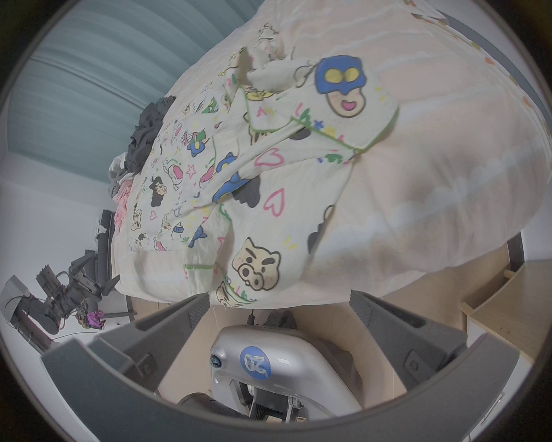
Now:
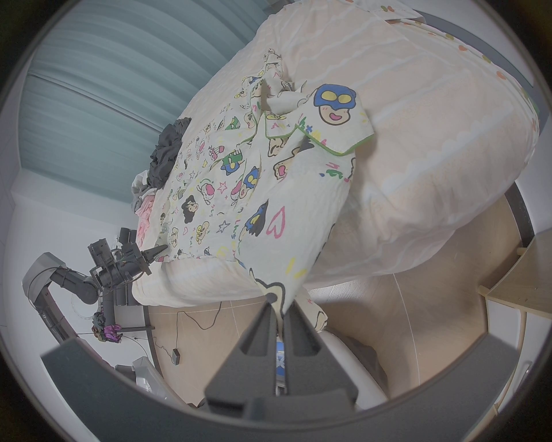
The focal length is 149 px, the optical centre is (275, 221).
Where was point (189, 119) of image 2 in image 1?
[173, 98]
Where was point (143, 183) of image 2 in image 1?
[121, 167]
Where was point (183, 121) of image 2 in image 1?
[166, 100]
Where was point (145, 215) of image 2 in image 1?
[123, 201]
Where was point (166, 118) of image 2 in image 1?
[157, 97]
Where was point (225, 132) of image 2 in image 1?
[201, 116]
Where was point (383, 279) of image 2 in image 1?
hidden
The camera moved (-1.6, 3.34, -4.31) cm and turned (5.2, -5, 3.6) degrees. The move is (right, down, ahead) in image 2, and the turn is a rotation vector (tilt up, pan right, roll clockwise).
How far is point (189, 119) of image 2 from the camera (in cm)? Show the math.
Same point in image 1: (173, 98)
Lens distortion: too large to triangulate
Estimated depth ≈ 64.6 cm
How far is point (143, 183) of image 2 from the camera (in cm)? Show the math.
Same point in image 1: (121, 167)
Lens distortion: too large to triangulate
Estimated depth ≈ 61.6 cm
